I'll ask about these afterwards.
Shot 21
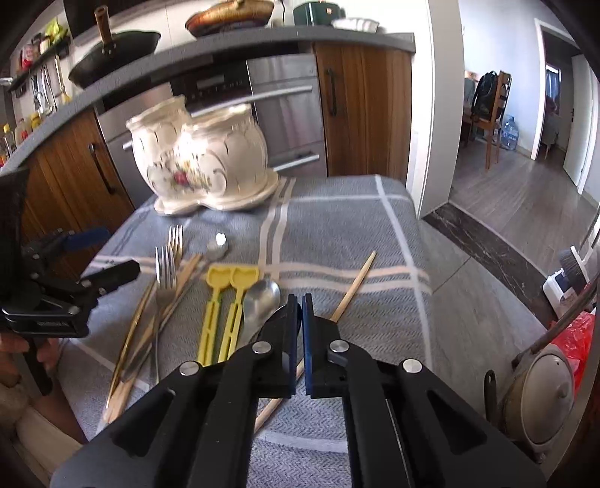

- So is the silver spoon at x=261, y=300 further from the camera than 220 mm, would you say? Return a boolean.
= False
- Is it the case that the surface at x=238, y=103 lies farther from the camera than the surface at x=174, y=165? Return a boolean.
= True
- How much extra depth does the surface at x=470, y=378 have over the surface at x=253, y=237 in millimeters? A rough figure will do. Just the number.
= 218
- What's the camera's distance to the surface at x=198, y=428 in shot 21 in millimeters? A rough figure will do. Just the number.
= 50
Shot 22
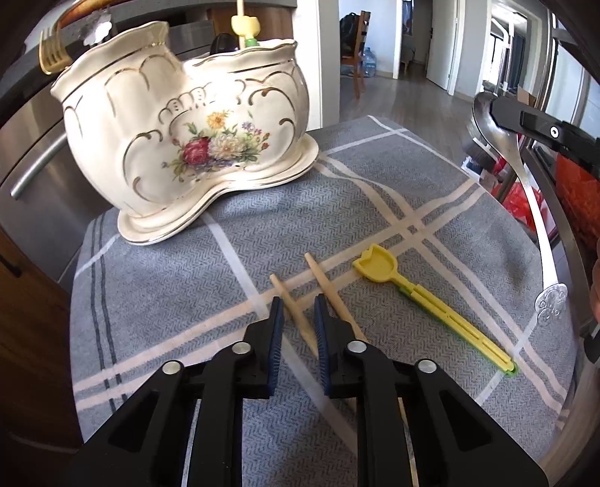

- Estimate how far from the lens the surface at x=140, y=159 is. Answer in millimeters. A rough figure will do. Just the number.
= 97
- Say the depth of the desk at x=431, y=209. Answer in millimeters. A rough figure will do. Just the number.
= 165
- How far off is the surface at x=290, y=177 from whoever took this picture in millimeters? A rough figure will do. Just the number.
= 166
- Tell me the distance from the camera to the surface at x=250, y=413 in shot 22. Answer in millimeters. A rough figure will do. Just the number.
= 94
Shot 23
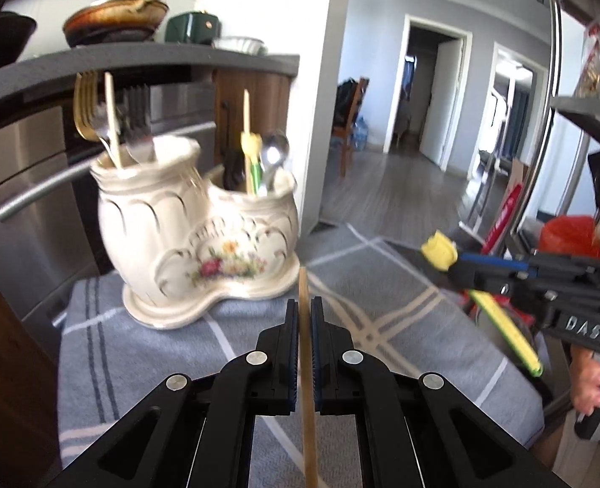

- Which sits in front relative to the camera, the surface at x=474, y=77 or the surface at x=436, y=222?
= surface at x=436, y=222
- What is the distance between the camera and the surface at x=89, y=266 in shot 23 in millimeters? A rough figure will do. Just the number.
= 370
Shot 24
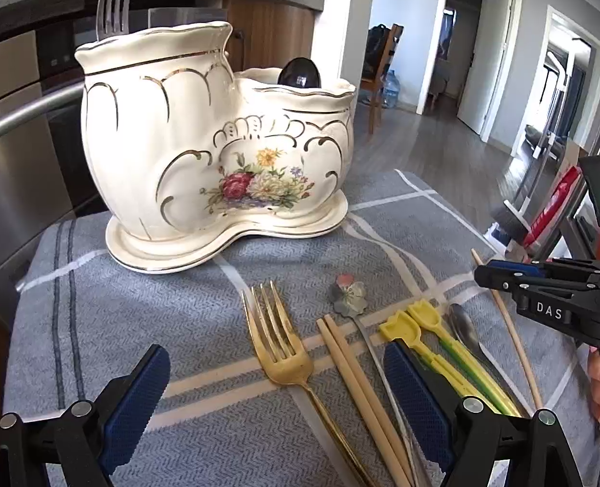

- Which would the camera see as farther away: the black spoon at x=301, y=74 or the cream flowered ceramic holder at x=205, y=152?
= black spoon
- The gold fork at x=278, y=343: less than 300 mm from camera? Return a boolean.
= True
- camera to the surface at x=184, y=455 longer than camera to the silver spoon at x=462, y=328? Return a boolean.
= False
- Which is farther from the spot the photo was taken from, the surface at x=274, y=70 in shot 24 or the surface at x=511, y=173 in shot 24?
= surface at x=511, y=173 in shot 24
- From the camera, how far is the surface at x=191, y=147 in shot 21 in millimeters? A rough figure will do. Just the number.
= 208
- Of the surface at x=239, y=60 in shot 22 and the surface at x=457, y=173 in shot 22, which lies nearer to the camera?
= surface at x=239, y=60 in shot 22
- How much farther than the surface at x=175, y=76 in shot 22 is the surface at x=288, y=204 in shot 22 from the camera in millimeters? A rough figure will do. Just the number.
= 84
